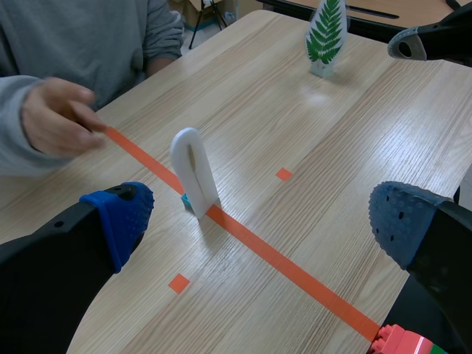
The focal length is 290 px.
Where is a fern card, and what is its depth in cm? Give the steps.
Pixel: (327, 33)
Opposite edges: (309, 28), (344, 43)
Size in the image = √((344 − 309)² + (43 − 28)²) = 38 px
True size ≈ 7.4 cm
Depth = focal length × true size ÷ size in the image = 290 × 7.4 ÷ 38 = 56.5 cm
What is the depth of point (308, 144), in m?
0.479
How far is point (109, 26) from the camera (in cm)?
56.5
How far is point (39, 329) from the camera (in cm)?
6.7
